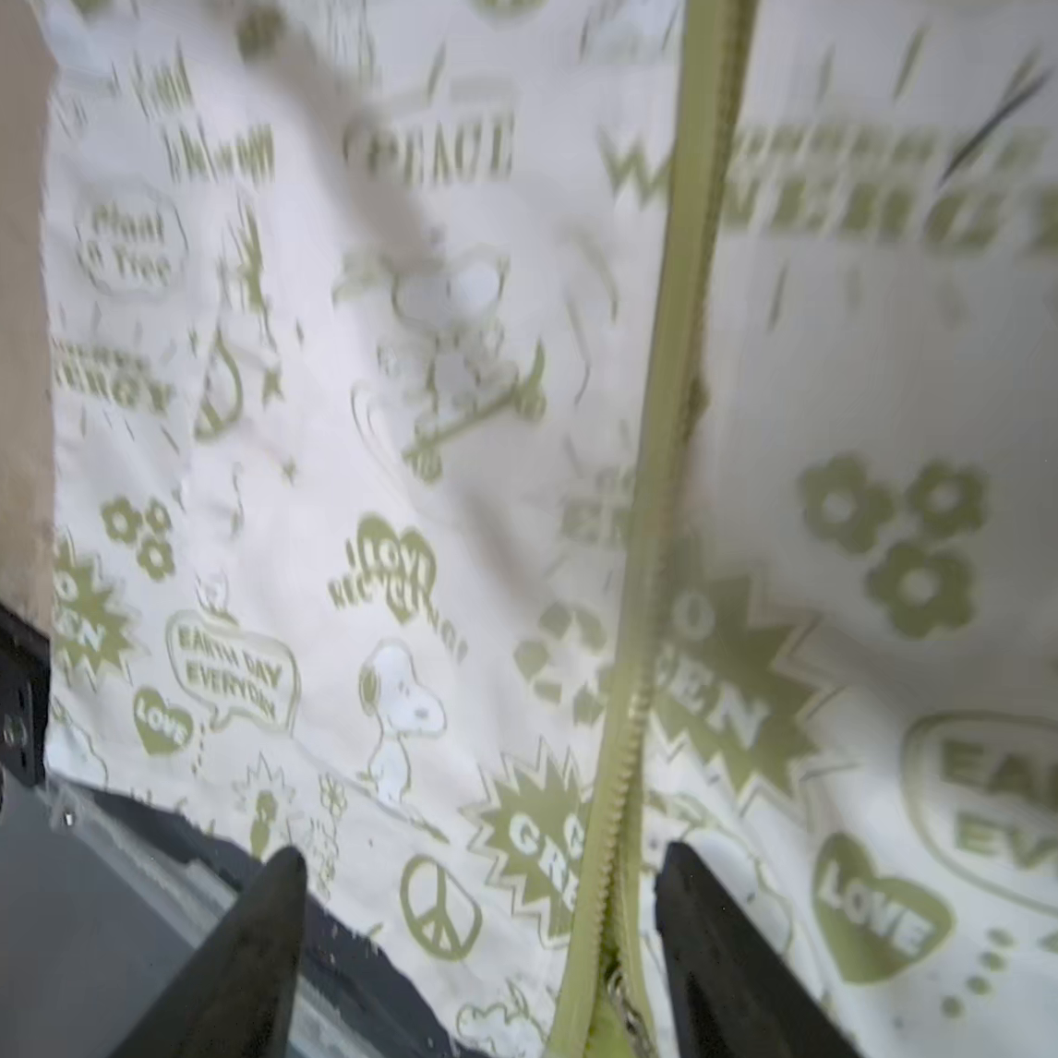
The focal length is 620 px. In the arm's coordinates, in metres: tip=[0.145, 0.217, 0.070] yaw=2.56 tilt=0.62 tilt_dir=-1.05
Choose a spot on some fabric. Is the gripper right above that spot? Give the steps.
Fabric: at (1007, 743)
Where the gripper would land: (631, 702)
Gap right in the image ≈ 0.071 m
Gap up in the image ≈ 0.009 m, ignoring height (the point only appears below the landing spot because of the viewpoint)
Image right, in the arm's axes = (cos(yaw), sin(yaw)) = (cos(2.56), sin(2.56)) = (-0.836, 0.549)
Image up, in the arm's axes = (-sin(yaw), cos(yaw)) = (-0.549, -0.836)
Move = gap right × image right + gap up × image up = 0.071 × (-0.836, 0.549) + 0.009 × (-0.549, -0.836) = (-0.064, 0.031) m
Goal = tip + move = (0.145, 0.217) + (-0.064, 0.031) = (0.081, 0.248) m
Distance to move = √((-0.064)² + 0.031²) = 0.071 m
Lined up (within 0.02 m)? 0.071 ≥ 0.02, so no
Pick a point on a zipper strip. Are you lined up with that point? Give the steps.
Zipper strip: at (650, 550)
Where the gripper would land: (631, 702)
Gap right in the image ≈ 0.002 m
Gap up in the image ≈ 0.036 m
Image right, in the arm's axes = (cos(yaw), sin(yaw)) = (cos(2.56), sin(2.56)) = (-0.836, 0.549)
Image up, in the arm's axes = (-sin(yaw), cos(yaw)) = (-0.549, -0.836)
Move = gap right × image right + gap up × image up = 0.002 × (-0.836, 0.549) + 0.036 × (-0.549, -0.836) = (-0.021, -0.029) m
Goal = tip + move = (0.145, 0.217) + (-0.021, -0.029) = (0.124, 0.188) m
Distance to move = √((-0.021)² + (-0.029)²) = 0.036 m
Lined up (within 0.02 m)? 0.036 ≥ 0.02, so no
